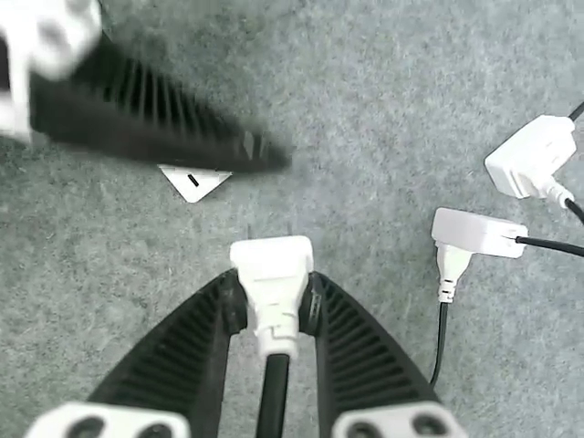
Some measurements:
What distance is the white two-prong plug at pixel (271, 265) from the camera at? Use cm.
approx. 12.6cm
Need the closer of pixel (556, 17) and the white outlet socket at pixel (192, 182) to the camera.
the white outlet socket at pixel (192, 182)
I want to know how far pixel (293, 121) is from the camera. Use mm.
approx. 230mm
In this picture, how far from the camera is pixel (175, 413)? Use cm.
approx. 7.7cm
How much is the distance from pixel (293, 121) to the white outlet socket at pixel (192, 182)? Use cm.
approx. 6.7cm
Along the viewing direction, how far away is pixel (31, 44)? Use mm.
approx. 84mm
